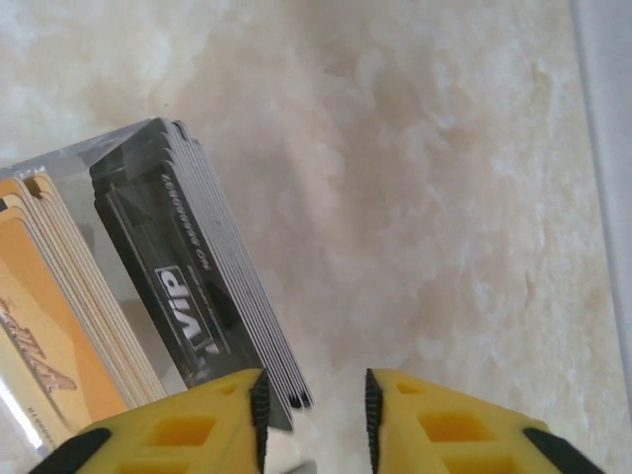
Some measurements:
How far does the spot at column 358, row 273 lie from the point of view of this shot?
~220 millimetres
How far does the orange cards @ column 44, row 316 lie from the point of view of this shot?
~104 millimetres
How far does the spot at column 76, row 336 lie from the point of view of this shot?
~101 millimetres
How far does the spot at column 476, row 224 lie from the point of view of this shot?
~264 millimetres
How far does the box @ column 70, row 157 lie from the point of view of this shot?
~103 millimetres
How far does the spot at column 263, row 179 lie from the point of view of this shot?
~191 millimetres
